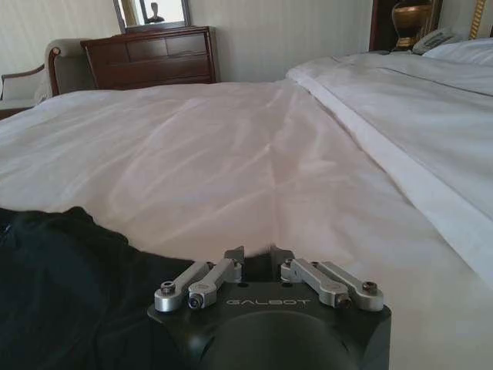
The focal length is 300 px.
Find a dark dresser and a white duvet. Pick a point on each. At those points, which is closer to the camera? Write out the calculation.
Dark dresser: pixel (177, 55), depth ≈ 266.8 cm
White duvet: pixel (196, 169), depth ≈ 48.2 cm
Depths: 48.2 < 266.8
Closer: white duvet
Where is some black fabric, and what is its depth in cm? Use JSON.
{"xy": [78, 288], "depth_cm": 23.9}
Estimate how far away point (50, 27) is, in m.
2.993
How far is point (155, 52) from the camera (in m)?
2.658
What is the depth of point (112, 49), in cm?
265.3
